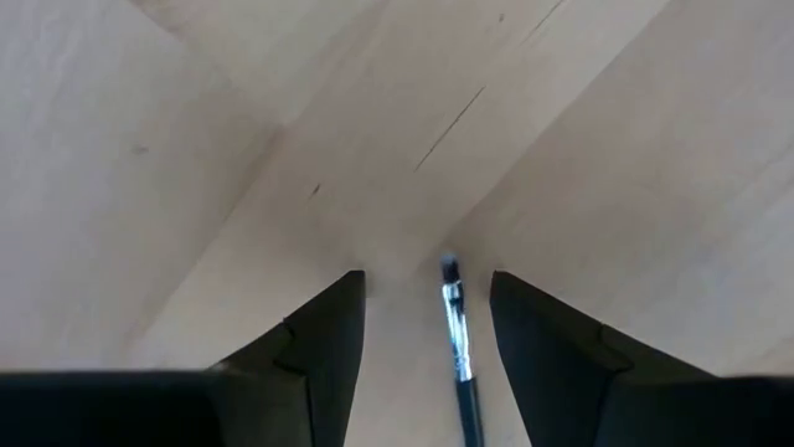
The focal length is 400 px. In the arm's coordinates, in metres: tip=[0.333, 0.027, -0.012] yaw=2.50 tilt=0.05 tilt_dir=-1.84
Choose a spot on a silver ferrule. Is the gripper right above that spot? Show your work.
Silver ferrule: pixel (458, 335)
Spot straight below the gripper: (433, 287)
Offset right in the image ≈ 0.008 m
Offset up in the image ≈ -0.015 m
Image right, in the arm's axes = (cos(yaw), sin(yaw)) = (cos(2.50), sin(2.50)) = (-0.801, 0.598)
Image up, in the arm's axes = (-sin(yaw), cos(yaw)) = (-0.598, -0.801)
Move = offset right × image right + offset up × image up = 0.008 × (-0.801, 0.598) + (-0.015) × (-0.598, -0.801) = (0.003, 0.017) m
New position = tip + move = (0.333, 0.027) + (0.003, 0.017) = (0.336, 0.044) m
Length of the move = √(0.003² + 0.017²) = 0.017 m
Lined up (within 0.02 m)? 0.017 < 0.02, so yes
